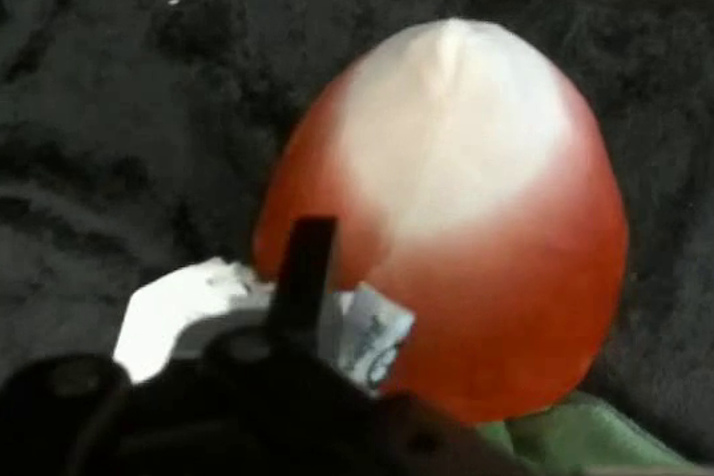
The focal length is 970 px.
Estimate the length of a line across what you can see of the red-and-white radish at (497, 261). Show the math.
Real size ≈ 7.4 cm
Opposite edges: (325, 89), (594, 358)
Size in the image = √((594 - 325)² + (358 - 89)²) = 380 px
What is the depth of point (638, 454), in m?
0.254
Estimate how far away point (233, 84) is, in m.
0.228
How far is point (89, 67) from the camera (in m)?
0.221
